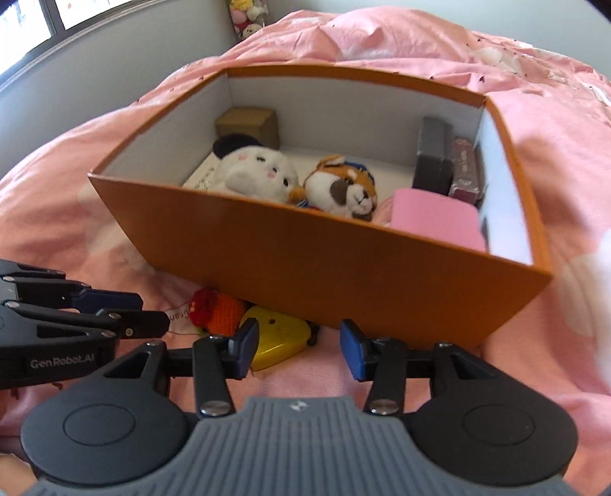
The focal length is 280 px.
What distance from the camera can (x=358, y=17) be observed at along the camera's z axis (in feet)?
1.612

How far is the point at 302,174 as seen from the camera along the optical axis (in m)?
0.318

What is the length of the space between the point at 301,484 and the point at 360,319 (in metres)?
0.154

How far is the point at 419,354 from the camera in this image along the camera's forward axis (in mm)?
89

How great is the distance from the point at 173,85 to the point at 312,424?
67.1 cm

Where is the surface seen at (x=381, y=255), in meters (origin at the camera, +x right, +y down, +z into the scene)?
(0.036, -0.001, 0.125)

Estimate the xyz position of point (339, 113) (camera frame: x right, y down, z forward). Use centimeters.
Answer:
(4.4, -16.3, 29.3)

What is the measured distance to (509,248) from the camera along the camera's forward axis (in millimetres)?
145

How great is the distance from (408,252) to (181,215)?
0.127 m

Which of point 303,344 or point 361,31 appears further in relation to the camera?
point 361,31

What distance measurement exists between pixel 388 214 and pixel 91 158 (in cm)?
32.5

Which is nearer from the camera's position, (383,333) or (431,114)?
(383,333)

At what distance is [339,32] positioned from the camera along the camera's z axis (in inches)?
19.61

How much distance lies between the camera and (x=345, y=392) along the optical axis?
0.576 feet

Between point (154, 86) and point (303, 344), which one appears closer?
point (303, 344)

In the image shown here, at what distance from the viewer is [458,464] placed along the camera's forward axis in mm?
36

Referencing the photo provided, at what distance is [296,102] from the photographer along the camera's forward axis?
11.72 inches
